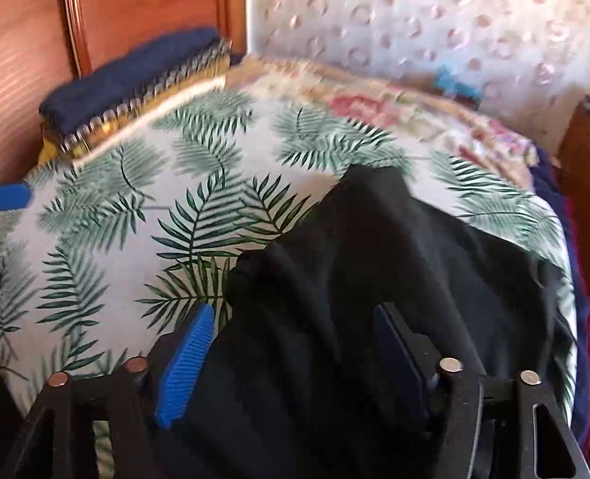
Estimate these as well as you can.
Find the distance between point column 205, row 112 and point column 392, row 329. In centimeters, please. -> About 45.1 cm.
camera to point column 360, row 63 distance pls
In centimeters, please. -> Maybe 166.1 cm.
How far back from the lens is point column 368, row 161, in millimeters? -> About 352 mm from the camera.
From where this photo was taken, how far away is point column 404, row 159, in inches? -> Looks like 14.1 in.
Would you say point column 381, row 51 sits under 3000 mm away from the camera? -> yes
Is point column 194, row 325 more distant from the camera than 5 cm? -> yes
